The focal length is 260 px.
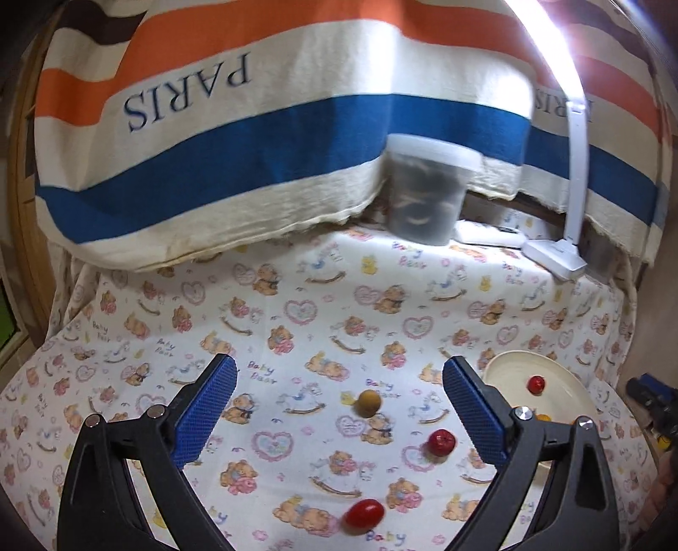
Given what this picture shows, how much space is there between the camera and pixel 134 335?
10.53 inches

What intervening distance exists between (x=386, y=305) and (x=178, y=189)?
0.233 m

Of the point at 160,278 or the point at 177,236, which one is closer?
the point at 177,236

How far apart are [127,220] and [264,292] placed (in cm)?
16.6

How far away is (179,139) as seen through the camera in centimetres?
16.7

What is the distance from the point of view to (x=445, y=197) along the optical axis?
0.231 m

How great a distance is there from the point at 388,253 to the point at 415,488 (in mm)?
216

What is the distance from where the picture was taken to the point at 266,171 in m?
0.190

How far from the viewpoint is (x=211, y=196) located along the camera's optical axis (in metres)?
0.191

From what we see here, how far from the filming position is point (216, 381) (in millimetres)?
90

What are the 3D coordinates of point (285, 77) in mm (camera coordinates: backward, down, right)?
(-157, -164, -42)

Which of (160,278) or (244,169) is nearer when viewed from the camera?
(244,169)

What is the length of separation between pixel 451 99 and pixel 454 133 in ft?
0.147

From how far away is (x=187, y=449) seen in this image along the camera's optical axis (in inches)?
2.34

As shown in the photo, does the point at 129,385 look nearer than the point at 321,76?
No

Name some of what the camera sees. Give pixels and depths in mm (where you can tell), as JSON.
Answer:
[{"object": "red round fruit", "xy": [441, 441], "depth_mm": 181}, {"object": "brown round fruit", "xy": [367, 403], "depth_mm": 225}, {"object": "plate", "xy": [564, 394]}, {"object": "lidded clear plastic tub", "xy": [426, 191]}, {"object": "white desk lamp", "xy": [555, 254], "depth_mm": 245}, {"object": "red oval fruit", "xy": [363, 514]}]

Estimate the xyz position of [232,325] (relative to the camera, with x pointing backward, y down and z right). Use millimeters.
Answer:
(-284, 49, -123)

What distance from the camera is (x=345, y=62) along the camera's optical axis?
15.3 centimetres
